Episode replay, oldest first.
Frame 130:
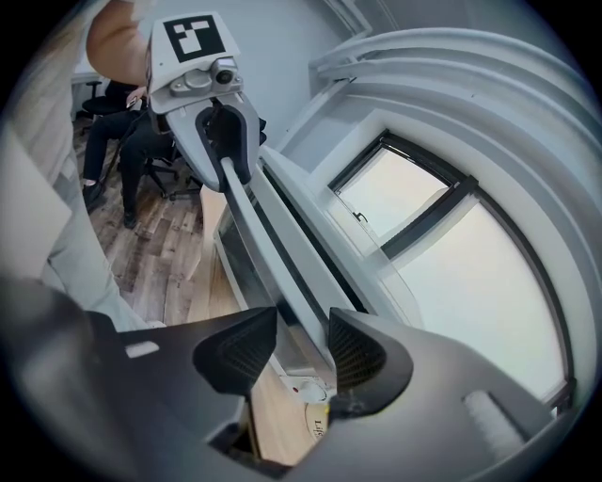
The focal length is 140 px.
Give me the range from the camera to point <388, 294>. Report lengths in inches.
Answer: Roughly 5.1 in from the viewpoint.
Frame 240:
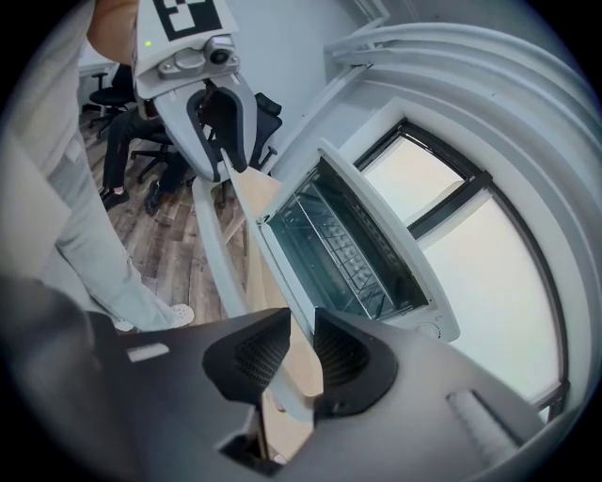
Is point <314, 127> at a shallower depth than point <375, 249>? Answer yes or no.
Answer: No
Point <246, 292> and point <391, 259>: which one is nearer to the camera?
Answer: Point <391, 259> sits closer.
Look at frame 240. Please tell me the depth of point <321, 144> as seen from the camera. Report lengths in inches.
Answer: Close to 9.2 in.
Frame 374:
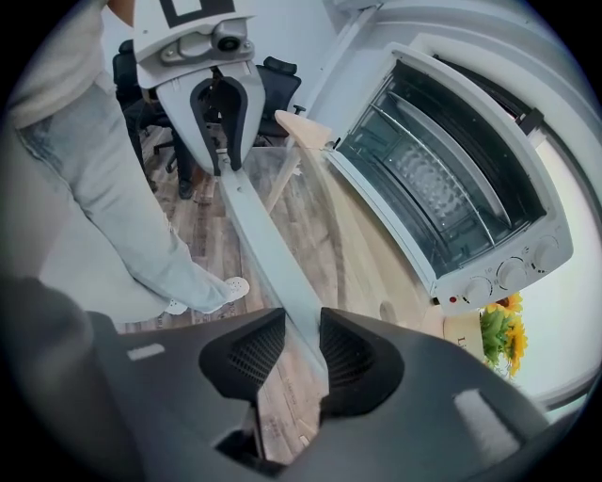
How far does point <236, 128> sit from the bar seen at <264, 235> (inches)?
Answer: approx 4.3 in
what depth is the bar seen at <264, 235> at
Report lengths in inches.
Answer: The depth is 5.2 in.
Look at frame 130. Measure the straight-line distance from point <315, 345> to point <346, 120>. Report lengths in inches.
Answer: 65.9 in
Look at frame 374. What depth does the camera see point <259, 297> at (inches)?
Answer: It's about 29.6 in away.
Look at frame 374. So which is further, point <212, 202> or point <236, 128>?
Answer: Point <212, 202>, I'd say.
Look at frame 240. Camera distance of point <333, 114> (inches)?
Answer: I'd say 51.6 in.
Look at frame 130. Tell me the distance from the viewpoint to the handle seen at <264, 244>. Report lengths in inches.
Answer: About 4.4 in from the camera.
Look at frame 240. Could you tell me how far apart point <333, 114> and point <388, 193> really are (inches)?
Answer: It comes to 44.6 in.
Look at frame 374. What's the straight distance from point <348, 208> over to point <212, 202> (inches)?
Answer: Around 40.4 in, point to point.
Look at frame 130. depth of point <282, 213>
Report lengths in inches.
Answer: The depth is 5.1 in.
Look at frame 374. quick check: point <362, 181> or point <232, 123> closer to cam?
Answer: The nearer one is point <232, 123>.
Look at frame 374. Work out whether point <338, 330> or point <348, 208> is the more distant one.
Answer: Point <348, 208> lies farther out.
